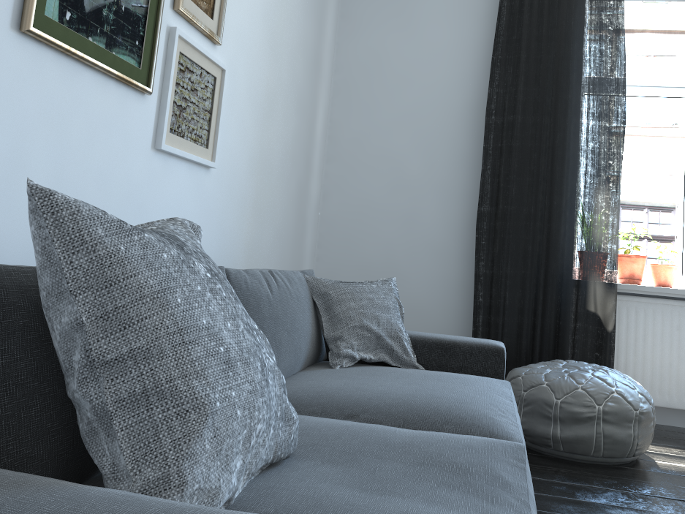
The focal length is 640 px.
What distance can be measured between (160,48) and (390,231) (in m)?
2.23

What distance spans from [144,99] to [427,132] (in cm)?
232

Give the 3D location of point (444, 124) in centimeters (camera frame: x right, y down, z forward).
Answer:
(63, -82, 392)

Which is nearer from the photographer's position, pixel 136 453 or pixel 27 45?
pixel 136 453

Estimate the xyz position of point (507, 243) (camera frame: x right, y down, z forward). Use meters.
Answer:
(0.94, -0.08, 3.66)

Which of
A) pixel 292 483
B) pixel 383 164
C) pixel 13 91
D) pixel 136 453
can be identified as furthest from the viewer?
pixel 383 164

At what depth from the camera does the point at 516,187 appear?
3674 millimetres

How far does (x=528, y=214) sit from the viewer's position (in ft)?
12.0

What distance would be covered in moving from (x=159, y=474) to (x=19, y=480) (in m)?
0.16

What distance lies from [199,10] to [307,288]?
1094 mm

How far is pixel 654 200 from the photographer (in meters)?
4.11

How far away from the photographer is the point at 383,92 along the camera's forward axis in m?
4.01

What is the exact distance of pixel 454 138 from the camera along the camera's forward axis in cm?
391

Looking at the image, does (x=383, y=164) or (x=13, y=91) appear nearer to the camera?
(x=13, y=91)

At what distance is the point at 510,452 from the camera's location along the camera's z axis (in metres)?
1.53

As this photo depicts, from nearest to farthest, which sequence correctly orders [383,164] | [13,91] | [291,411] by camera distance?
[291,411], [13,91], [383,164]

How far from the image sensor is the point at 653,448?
3.19 meters

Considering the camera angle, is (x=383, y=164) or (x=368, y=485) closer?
(x=368, y=485)

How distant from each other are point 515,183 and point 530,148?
0.23m

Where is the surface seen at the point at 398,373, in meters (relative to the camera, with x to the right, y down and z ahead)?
(0.20, 0.41, 2.32)

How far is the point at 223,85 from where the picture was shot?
96.1 inches

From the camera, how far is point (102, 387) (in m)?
0.89

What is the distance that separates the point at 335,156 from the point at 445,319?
3.99 feet
